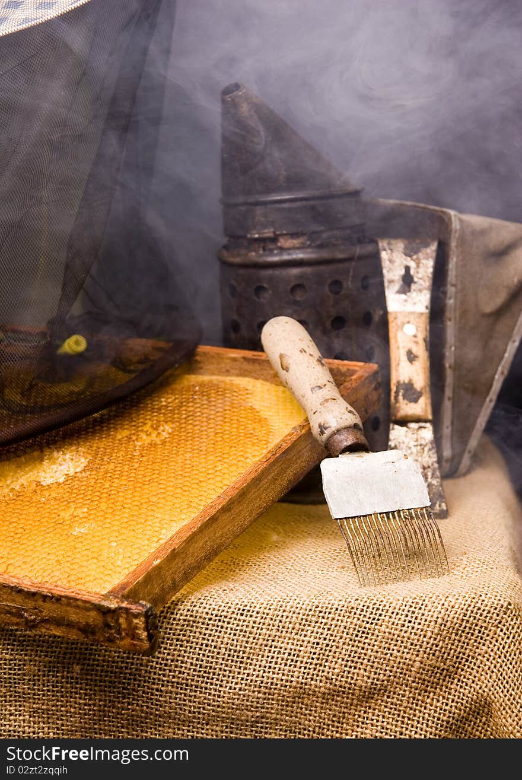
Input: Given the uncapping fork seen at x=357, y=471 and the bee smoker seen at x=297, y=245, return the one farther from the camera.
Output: The bee smoker
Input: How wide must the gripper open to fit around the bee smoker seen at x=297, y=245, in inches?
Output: 4.6 inches
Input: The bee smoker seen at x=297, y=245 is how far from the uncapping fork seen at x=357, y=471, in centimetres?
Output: 23.6 centimetres
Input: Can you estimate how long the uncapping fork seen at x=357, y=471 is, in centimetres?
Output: 17.6 centimetres
